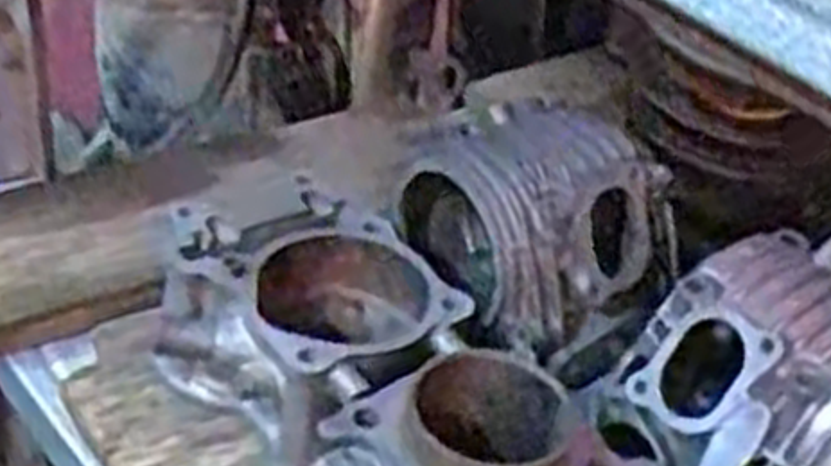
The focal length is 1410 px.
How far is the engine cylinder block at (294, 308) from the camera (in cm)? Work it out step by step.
Edges: (182, 209), (378, 392)
Physical span: about 12.0 cm
Apparent span = sqrt((378 - 182)^2 + (392 - 209)^2) = 268 px
Distance = focal length * physical span / apparent span = 1410 * 12.0 / 268 = 63.1 cm
